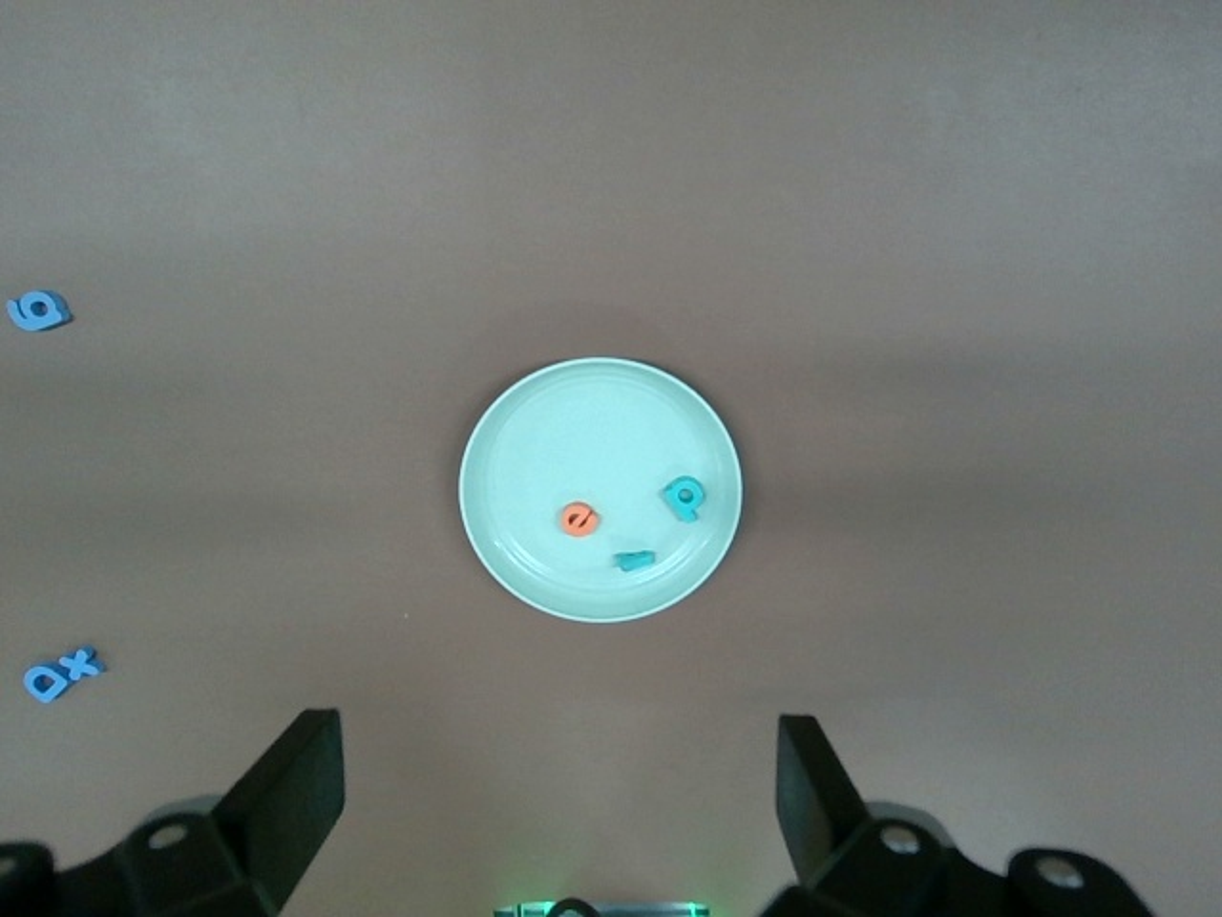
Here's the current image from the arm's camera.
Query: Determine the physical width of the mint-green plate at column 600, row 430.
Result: Approximately 0.198 m.
